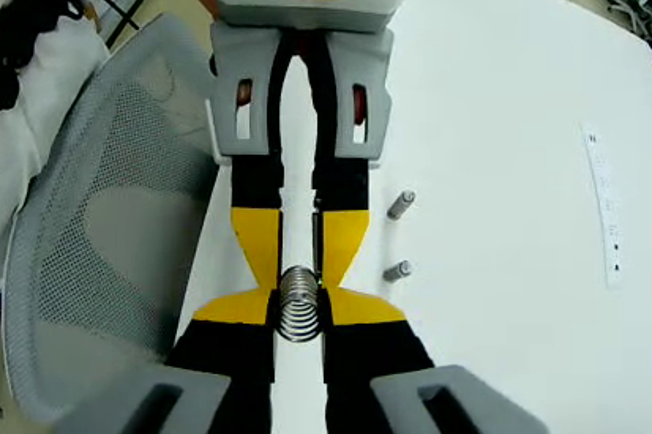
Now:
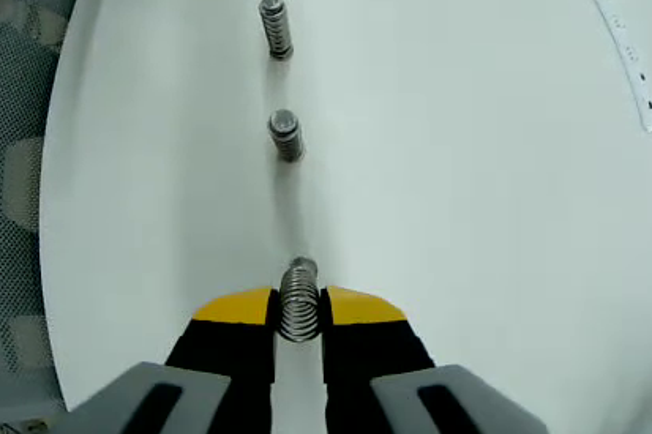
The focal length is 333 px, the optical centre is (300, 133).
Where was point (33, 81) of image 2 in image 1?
[193, 167]
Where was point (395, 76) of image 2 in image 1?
[456, 240]
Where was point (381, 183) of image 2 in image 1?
[436, 301]
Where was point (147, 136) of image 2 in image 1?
[302, 246]
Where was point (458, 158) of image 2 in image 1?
[480, 293]
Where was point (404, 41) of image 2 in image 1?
[465, 219]
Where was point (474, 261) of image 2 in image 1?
[476, 350]
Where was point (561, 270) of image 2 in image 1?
[526, 365]
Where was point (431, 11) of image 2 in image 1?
[485, 199]
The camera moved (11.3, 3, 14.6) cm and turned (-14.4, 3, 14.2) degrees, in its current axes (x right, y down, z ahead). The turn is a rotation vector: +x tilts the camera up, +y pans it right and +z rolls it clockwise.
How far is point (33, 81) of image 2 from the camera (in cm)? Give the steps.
Same point in image 1: (193, 167)
Lens distortion: too large to triangulate
Depth by eye: about 24.9 cm
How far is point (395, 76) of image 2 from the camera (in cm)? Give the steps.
Same point in image 1: (456, 240)
Lens distortion: too large to triangulate
Depth by eye: about 22.6 cm
